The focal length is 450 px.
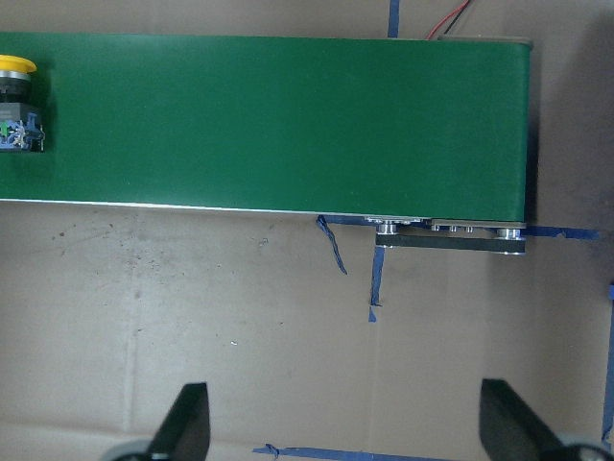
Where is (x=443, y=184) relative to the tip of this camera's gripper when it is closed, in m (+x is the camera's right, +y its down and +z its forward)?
(0.102, -0.096, 0.216)

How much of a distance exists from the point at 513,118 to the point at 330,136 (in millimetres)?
154

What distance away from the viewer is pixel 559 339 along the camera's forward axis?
0.44 m

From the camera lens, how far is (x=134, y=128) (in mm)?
388

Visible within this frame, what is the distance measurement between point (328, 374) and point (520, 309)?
7.98 inches

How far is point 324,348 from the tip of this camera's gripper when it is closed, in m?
0.30

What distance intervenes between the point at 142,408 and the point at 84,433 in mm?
69

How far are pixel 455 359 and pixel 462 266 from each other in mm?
94

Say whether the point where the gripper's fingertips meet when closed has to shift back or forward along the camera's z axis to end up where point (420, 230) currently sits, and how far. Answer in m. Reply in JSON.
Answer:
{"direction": "forward", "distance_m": 0.232}

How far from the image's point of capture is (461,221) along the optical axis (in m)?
0.37

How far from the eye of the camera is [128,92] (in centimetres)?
38.9

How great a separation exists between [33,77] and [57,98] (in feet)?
0.10

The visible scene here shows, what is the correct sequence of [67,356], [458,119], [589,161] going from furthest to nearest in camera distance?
[67,356]
[589,161]
[458,119]

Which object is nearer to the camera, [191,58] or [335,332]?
[191,58]

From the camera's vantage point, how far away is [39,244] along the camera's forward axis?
0.47m

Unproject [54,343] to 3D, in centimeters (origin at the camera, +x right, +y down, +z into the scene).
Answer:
(-26.8, 11.9, 46.9)

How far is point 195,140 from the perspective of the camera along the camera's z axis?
1.265ft

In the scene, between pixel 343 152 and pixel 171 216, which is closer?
pixel 343 152

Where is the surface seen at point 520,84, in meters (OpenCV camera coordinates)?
(0.177, -0.123, 0.374)

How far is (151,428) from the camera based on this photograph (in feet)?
1.52

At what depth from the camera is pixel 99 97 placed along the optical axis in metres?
0.39

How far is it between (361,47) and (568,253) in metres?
0.28

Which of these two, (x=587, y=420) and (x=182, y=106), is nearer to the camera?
(x=182, y=106)

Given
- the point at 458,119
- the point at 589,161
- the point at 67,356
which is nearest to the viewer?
the point at 458,119

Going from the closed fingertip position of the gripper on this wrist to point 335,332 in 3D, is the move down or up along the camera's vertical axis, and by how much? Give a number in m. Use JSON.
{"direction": "down", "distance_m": 0.046}

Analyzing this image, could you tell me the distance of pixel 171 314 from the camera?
46.2cm

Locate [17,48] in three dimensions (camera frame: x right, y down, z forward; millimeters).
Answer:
(-259, -162, 394)
